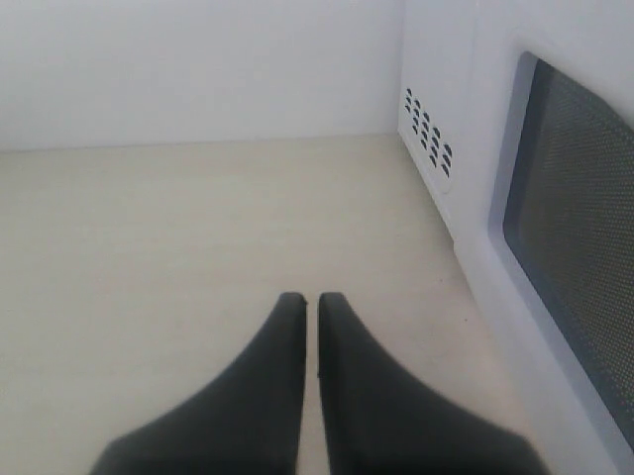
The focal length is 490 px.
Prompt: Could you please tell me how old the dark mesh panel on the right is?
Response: Sorry, the photo can't show its age.

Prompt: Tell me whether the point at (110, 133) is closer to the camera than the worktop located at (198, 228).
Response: No.

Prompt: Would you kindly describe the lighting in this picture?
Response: The lighting is soft and fairly even, without any harsh shadows.

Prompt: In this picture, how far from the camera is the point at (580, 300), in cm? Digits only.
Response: 24

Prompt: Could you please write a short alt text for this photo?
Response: Two dark gripper fingers point over a bare, pale surface beside white panels, one with a dark mesh section.

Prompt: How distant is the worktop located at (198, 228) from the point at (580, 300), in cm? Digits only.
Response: 36

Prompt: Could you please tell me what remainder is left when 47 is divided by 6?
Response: The remainder is 5.

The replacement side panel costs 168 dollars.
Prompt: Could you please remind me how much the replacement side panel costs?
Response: The replacement side panel costs 168 dollars.

